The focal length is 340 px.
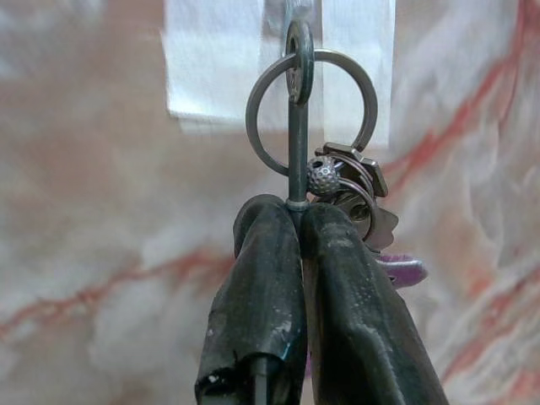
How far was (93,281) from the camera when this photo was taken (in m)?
0.143

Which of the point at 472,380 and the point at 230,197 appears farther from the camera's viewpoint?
the point at 472,380

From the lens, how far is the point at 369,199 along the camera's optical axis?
0.356 feet

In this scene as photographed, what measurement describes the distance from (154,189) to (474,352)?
282 millimetres

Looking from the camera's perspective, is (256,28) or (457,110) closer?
(256,28)

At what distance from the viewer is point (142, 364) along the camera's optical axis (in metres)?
0.167

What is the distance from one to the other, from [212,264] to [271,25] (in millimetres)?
105

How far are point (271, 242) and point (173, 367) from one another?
0.453ft

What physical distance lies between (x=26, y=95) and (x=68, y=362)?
0.382 ft

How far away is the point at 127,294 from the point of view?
15.0cm

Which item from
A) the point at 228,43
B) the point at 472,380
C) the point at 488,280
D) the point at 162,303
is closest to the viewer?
the point at 228,43

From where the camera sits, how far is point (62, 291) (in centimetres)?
14.0

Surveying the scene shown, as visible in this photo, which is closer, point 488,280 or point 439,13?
point 439,13

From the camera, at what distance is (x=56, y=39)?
0.366 ft

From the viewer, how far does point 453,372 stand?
0.876 feet

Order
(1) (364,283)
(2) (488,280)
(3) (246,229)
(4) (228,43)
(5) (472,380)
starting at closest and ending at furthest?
(1) (364,283)
(3) (246,229)
(4) (228,43)
(2) (488,280)
(5) (472,380)

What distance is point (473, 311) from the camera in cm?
24.5

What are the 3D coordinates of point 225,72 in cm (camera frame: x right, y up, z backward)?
(-1.5, 4.8, -13.1)

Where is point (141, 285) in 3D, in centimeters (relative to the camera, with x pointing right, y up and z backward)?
(-5.4, -3.9, -15.1)

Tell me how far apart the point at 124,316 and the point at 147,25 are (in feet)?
0.400

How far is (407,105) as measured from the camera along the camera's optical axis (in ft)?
0.529

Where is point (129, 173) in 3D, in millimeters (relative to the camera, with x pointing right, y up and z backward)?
(-52, 9, -132)

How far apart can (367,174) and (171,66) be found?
80 millimetres
